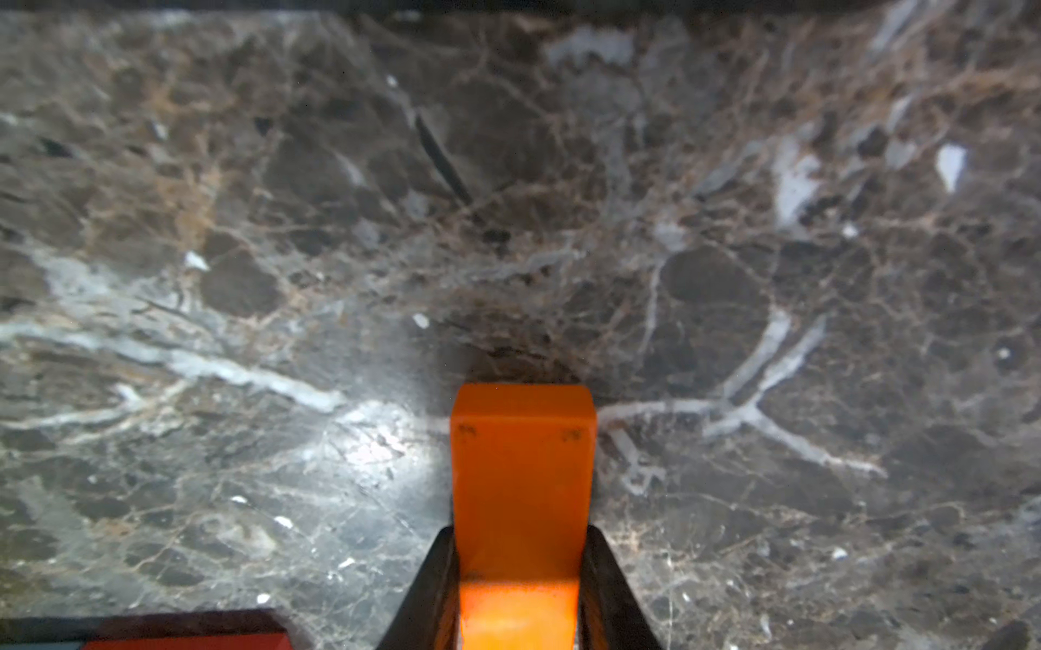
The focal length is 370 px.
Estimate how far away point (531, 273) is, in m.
0.077
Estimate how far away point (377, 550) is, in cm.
10.1
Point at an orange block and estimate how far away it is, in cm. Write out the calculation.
Pixel: (522, 429)
Edges: (454, 517), (588, 517)
Size in pixels = 588 - 454 = 134 px
Real size ~ 2.8 cm
Distance = focal length * real size / size in pixels = 370 * 2.8 / 134 = 7.7 cm
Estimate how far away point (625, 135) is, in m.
0.069
